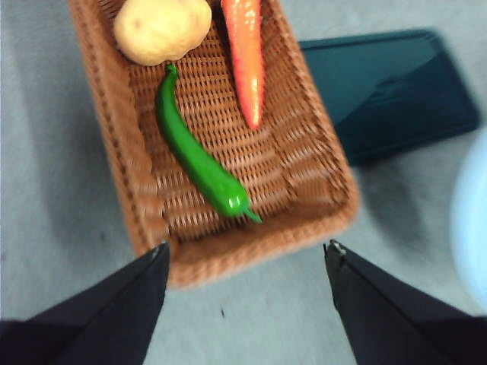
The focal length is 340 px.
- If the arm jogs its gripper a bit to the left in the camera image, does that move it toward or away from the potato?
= toward
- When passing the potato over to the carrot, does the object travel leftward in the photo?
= no
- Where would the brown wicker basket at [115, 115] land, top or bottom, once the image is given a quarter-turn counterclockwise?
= bottom
